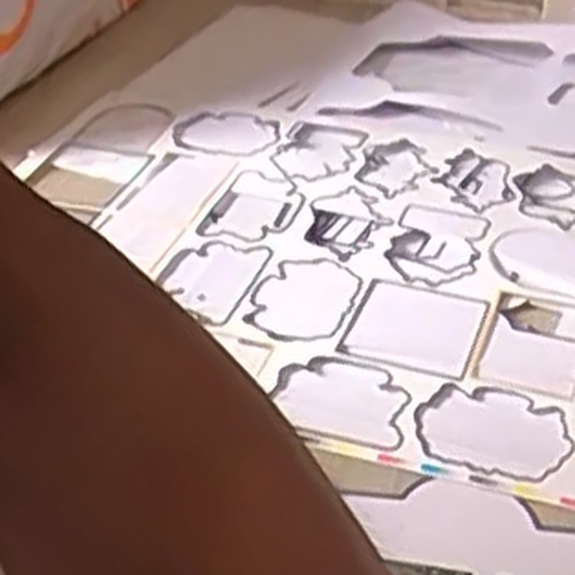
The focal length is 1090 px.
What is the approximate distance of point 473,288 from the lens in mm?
651

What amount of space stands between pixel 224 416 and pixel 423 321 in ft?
1.22

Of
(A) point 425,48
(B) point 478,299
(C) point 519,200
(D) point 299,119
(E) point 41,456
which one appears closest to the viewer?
(E) point 41,456

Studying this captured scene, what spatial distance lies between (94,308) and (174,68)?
2.142ft

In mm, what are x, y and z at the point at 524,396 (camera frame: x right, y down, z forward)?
(126, 58, 573)

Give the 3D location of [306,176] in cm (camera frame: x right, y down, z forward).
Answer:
(1.3, -7.6, 74.8)

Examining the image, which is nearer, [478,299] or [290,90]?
[478,299]

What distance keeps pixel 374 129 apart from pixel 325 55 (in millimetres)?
163

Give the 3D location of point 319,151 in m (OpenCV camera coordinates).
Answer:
(0.023, -0.098, 0.776)

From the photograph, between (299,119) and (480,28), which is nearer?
(299,119)

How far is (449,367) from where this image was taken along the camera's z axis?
1.931 feet

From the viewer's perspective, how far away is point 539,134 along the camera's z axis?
77.6cm

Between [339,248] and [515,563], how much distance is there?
256 mm

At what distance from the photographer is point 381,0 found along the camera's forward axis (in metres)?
1.01

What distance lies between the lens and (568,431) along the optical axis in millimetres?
554

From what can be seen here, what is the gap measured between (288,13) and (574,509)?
630 mm

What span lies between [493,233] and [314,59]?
0.30m

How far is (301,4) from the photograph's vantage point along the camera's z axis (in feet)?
3.40

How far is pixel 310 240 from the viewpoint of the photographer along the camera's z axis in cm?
69.8

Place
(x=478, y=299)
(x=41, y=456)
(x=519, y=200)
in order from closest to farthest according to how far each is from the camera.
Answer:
(x=41, y=456) → (x=478, y=299) → (x=519, y=200)

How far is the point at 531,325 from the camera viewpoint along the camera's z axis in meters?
0.62

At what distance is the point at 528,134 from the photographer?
77.8cm
